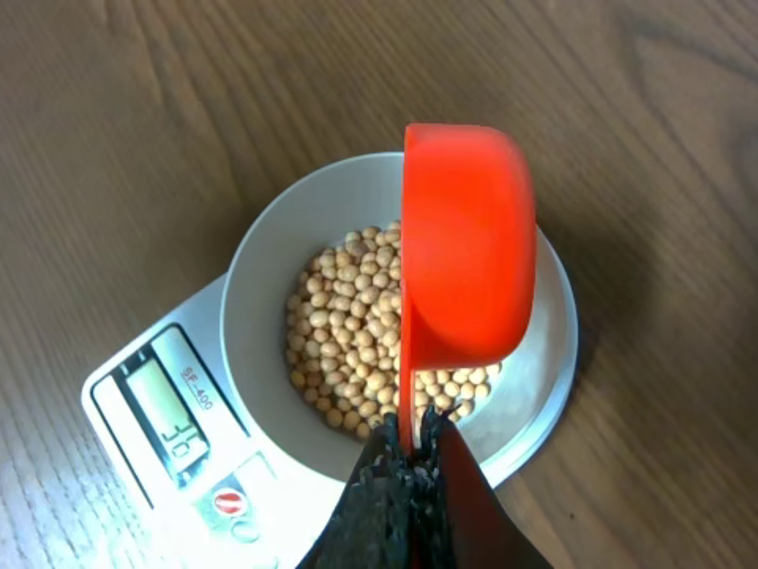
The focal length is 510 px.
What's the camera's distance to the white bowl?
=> Roughly 20.7 centimetres
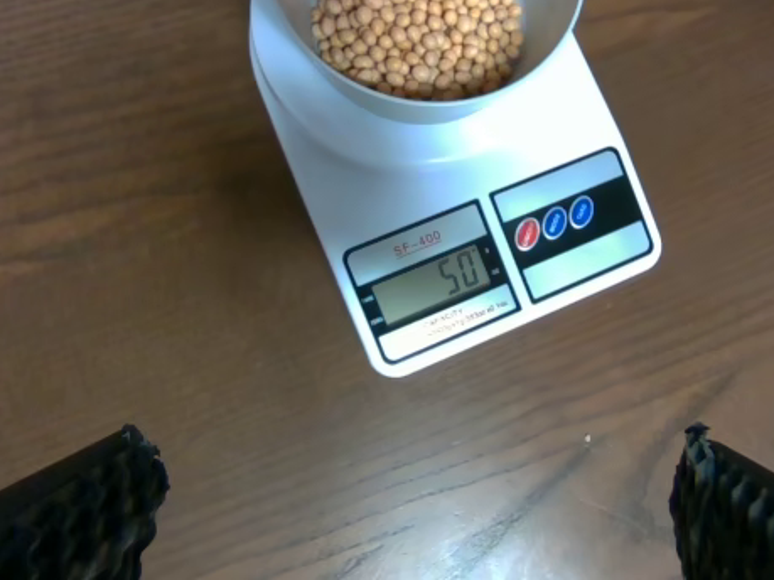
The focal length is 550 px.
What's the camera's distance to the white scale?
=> Roughly 25.2 centimetres
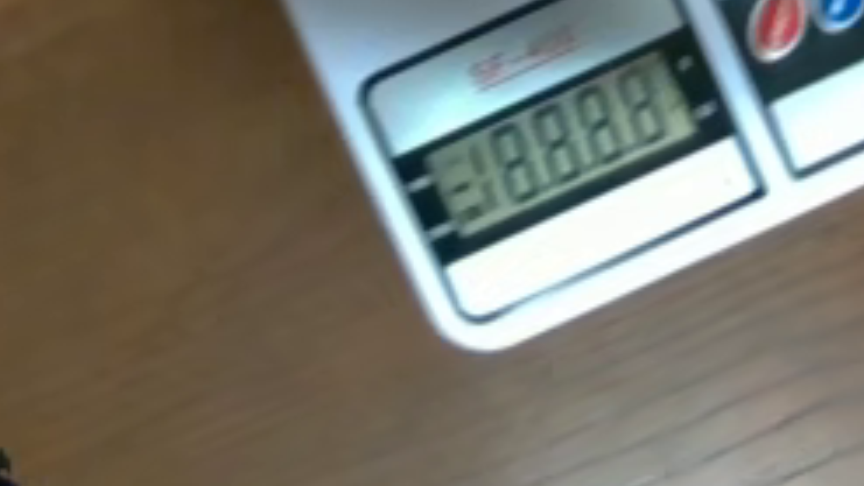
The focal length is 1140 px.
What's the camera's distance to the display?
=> Roughly 23.0 centimetres
